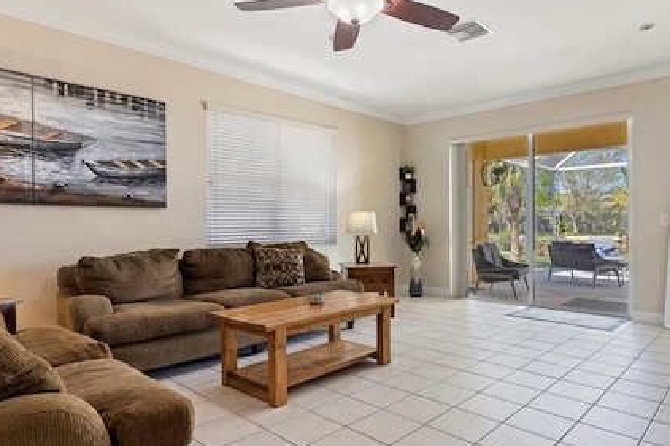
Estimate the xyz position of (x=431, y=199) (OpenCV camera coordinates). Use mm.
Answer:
(1480, -352, 6581)

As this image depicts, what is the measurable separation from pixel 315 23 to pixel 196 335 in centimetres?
267

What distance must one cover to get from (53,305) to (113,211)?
89cm

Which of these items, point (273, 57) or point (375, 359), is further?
point (273, 57)

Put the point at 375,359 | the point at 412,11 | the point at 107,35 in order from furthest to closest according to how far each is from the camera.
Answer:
the point at 107,35
the point at 375,359
the point at 412,11

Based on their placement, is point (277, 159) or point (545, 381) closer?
point (545, 381)

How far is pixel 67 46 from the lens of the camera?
3862mm

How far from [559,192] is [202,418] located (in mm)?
5060

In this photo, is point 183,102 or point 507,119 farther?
point 507,119

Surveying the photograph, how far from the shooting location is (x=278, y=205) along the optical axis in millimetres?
5228

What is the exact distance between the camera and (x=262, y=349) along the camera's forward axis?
3.88 meters

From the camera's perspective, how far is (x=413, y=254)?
676cm

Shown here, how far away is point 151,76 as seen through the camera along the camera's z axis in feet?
14.1

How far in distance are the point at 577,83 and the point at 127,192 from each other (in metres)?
4.94

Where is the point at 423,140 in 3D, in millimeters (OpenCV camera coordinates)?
(1377, -1254, 6708)

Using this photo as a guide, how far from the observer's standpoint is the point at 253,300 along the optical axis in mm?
3837

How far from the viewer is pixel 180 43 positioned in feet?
14.0

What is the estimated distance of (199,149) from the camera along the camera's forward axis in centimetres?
460

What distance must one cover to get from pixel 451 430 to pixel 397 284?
450 cm

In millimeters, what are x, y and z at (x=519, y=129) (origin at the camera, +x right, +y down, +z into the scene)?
(2423, -1212, 5577)

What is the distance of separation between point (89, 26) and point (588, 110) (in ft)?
16.7

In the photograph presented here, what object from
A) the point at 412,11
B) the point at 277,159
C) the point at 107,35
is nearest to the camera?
the point at 412,11

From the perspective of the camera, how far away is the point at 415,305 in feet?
19.0
